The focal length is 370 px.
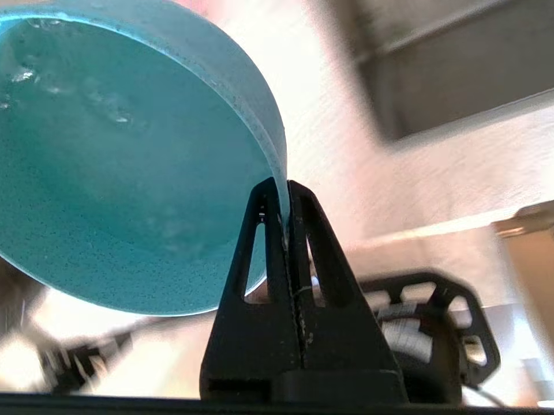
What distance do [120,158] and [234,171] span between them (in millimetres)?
50

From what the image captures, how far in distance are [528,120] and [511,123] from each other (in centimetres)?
1.2

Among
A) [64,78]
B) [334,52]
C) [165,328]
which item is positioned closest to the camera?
[64,78]

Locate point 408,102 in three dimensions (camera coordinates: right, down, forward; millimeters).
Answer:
(117, -94, 343)

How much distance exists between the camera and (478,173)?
1.142 ft

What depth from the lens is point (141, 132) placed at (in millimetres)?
151

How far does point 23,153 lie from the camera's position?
0.450 feet

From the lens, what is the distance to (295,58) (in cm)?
32.3

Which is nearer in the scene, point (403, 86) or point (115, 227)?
point (115, 227)

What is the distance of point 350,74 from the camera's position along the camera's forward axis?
0.330m

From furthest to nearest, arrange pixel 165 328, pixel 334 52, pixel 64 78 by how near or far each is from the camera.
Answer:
1. pixel 165 328
2. pixel 334 52
3. pixel 64 78

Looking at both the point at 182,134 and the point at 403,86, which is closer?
the point at 182,134

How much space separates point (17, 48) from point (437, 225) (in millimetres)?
378

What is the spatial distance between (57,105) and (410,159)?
0.982 ft

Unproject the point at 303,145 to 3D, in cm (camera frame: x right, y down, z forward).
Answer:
(2.5, -6.1, 36.8)

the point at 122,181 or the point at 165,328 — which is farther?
the point at 165,328

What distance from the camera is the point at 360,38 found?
1.045 feet

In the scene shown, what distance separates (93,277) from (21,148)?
5.8cm

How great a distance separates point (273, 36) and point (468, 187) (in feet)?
0.734

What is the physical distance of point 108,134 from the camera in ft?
0.492

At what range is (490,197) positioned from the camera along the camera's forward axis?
14.20 inches

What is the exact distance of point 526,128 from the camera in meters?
0.318

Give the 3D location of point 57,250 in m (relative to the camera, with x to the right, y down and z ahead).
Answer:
(-0.090, 0.018, 0.146)
